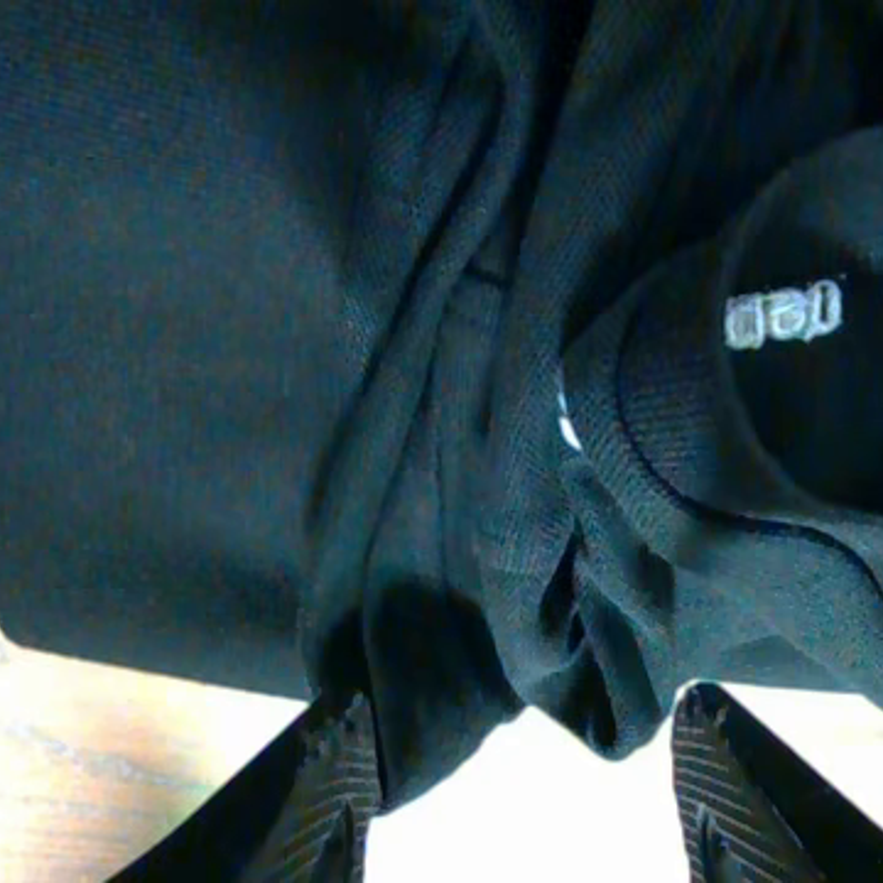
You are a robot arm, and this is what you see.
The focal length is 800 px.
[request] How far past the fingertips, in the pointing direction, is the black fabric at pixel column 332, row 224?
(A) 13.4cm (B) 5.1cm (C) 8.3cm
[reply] B
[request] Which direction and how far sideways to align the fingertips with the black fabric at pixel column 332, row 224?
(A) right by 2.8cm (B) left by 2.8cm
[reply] B
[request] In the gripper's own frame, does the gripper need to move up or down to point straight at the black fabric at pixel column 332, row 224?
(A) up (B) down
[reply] A
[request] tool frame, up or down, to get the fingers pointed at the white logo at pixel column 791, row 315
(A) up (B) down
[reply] A
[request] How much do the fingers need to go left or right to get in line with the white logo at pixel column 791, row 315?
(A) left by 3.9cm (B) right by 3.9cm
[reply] B
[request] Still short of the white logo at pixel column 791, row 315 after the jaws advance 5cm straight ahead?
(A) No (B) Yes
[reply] A
